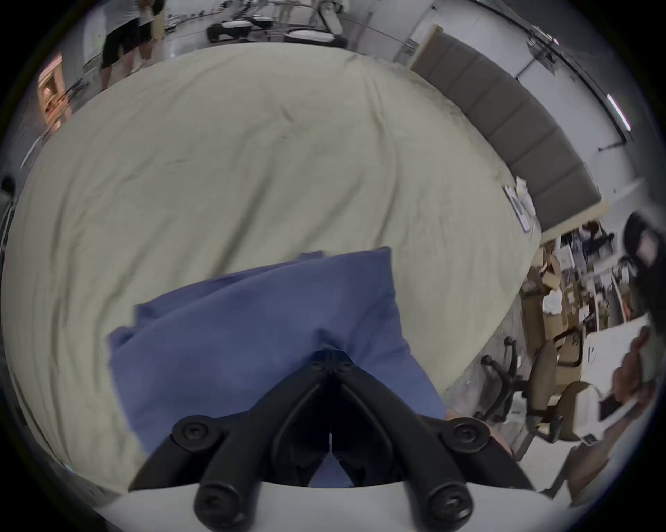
The spot at pixel [377, 370] lies at roughly 0.139 m from the camera.
Ranking the spot at pixel [487, 326] and the spot at pixel [483, 216] by depth, the farther comes out as the spot at pixel [483, 216].
The camera's distance to the spot at pixel [239, 220] comes out to 0.168 m.
Out of the spot at pixel [365, 361] and the spot at pixel [398, 174], closest to the camera is the spot at pixel [365, 361].
The camera sees the spot at pixel [262, 263] at a depth of 0.161 m.
